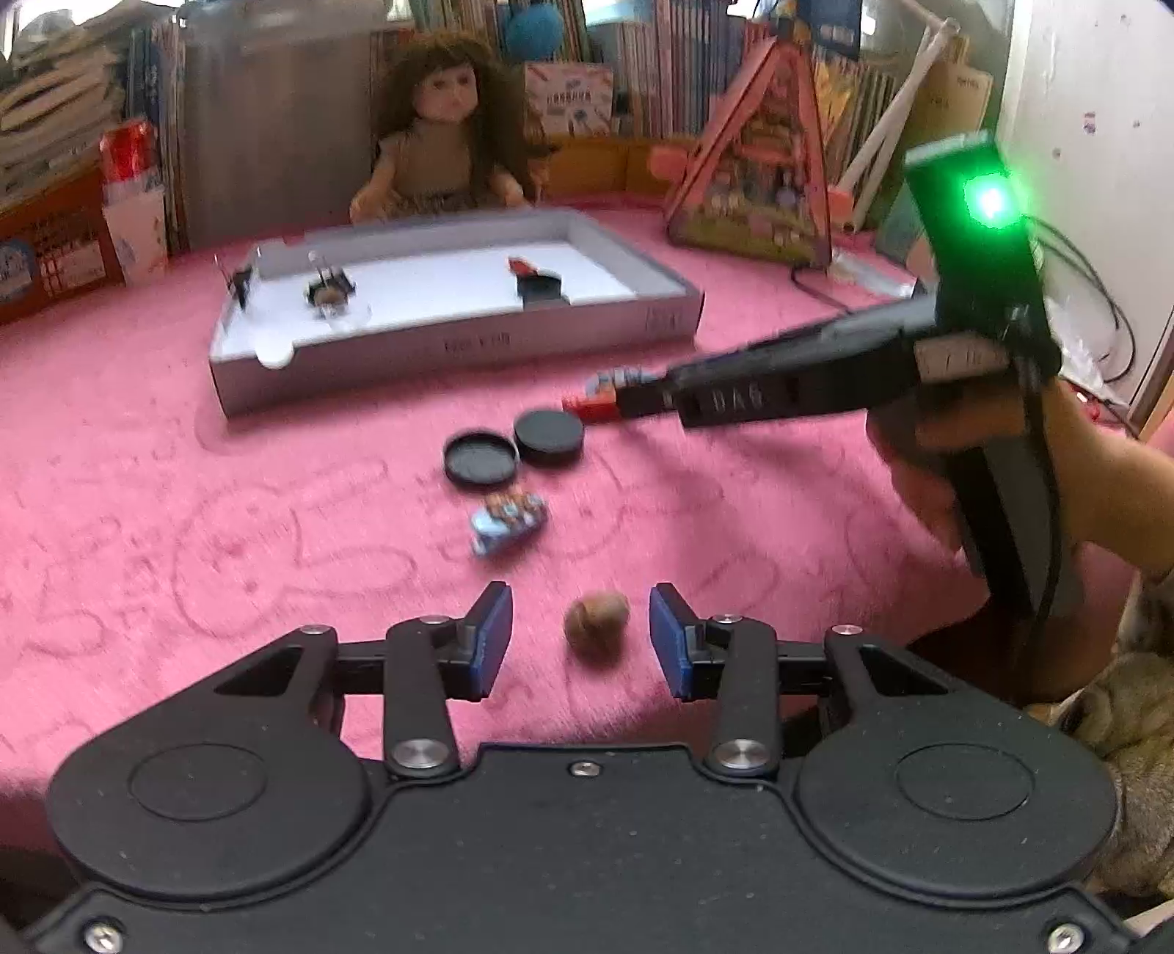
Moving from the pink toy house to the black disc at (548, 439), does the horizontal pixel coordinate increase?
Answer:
No
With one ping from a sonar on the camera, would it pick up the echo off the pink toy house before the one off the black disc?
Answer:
No
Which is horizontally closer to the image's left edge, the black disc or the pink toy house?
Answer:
The black disc
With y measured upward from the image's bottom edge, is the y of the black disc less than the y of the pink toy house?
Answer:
Yes
